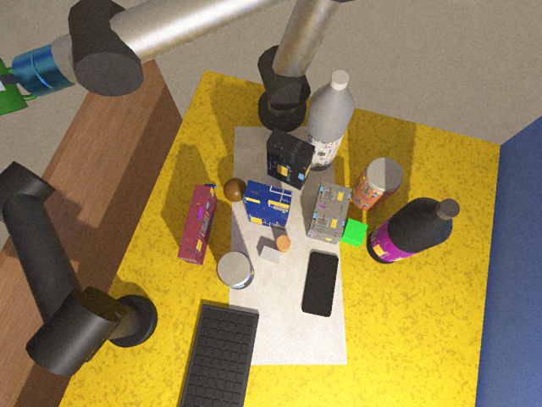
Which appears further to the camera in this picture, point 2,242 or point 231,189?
point 2,242

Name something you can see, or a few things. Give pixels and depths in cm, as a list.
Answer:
- can (235, 270): 67.9 cm
- block (270, 255): 77.3 cm
- box (198, 225): 72.7 cm
- bottle (329, 119): 64.0 cm

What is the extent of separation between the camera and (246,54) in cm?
206.7

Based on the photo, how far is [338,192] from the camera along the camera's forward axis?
0.77 meters

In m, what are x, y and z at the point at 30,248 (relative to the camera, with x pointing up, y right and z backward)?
(-0.072, -0.381, -0.531)

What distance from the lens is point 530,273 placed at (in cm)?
66.8

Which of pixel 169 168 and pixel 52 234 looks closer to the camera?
pixel 52 234

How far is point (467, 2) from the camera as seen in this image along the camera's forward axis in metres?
2.20

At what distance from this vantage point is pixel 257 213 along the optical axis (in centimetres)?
72.9

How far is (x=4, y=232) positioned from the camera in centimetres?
172.1

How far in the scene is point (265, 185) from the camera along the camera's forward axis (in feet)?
2.15

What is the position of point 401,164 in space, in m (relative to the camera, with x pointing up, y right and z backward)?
(0.103, 0.342, -0.873)

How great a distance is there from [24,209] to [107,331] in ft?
0.84

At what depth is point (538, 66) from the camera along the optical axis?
2039 mm

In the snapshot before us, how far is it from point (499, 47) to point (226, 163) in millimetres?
2145

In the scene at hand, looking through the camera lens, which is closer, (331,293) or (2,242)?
(331,293)

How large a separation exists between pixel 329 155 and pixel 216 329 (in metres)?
0.47

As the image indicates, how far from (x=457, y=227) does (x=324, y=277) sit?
355mm
